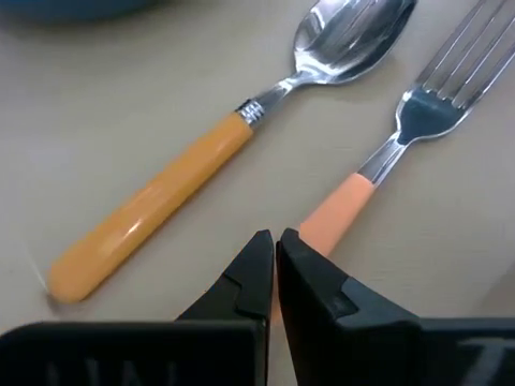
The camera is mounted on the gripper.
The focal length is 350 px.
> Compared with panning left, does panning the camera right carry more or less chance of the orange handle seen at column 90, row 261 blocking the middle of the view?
Less.
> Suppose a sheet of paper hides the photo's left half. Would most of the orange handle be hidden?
Yes.
